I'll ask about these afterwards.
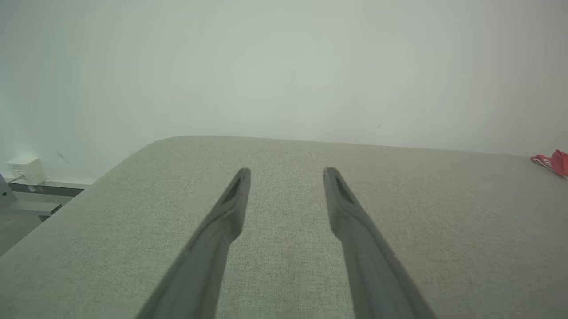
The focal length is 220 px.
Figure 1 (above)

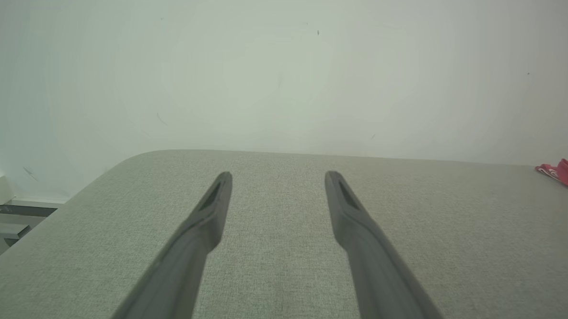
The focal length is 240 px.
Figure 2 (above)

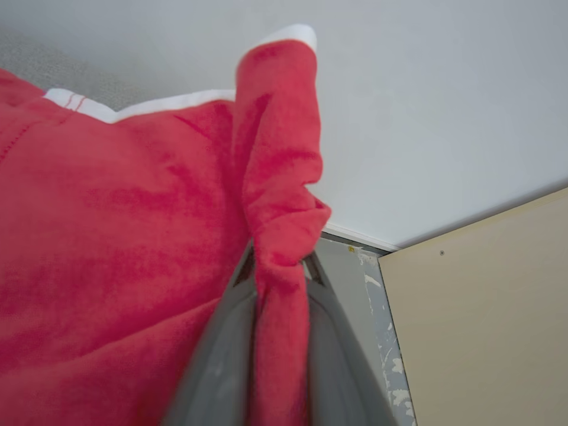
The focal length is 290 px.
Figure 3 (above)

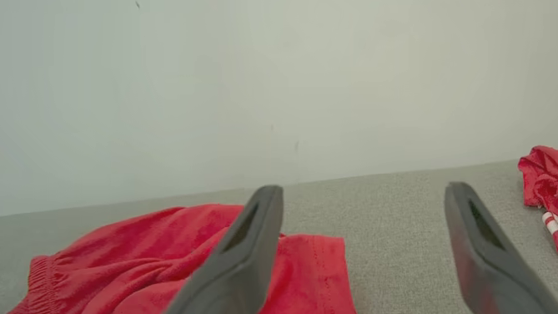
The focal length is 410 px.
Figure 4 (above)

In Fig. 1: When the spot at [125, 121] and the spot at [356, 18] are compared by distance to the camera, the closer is the spot at [356, 18].
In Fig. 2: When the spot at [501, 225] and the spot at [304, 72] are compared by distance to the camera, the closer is the spot at [501, 225].
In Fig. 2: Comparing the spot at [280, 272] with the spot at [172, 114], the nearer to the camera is the spot at [280, 272].
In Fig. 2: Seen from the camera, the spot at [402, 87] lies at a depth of 62.0cm.
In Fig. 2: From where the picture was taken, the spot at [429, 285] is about 22.3cm away.
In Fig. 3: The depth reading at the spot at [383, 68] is 38.7cm.
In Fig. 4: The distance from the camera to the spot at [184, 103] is 71.5cm.
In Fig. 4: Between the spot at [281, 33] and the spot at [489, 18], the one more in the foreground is the spot at [489, 18].
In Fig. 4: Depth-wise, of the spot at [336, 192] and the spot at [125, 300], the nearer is the spot at [125, 300].
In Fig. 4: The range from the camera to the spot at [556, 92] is 54.8cm.
